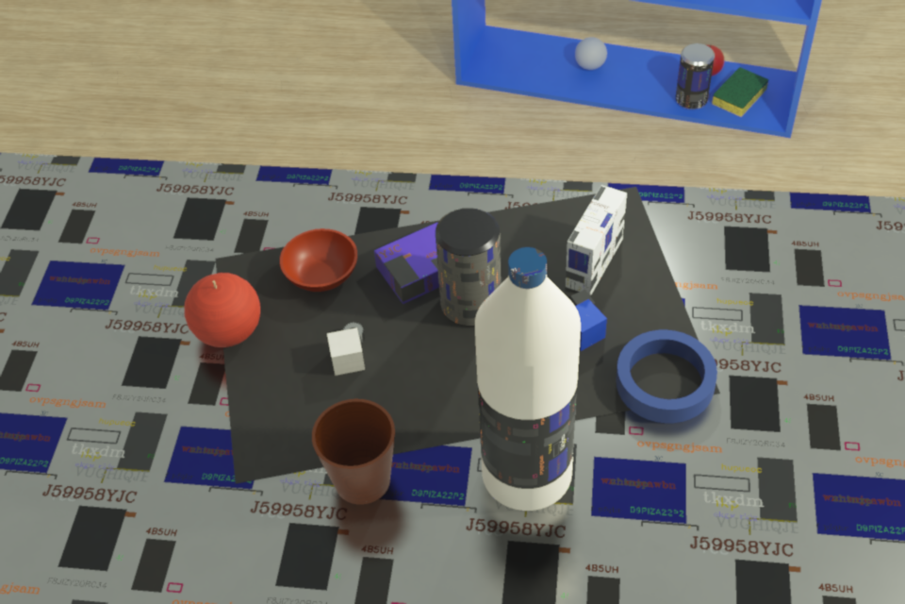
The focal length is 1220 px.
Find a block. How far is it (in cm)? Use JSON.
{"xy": [346, 351], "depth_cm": 126.5}
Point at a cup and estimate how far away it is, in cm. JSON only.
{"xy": [353, 444], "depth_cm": 120.1}
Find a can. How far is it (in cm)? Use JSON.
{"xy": [467, 262], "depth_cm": 123.5}
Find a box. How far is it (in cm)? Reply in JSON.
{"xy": [595, 240], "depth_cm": 128.9}
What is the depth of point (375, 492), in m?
1.171
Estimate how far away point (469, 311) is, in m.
1.295
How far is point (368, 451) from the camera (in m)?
1.208
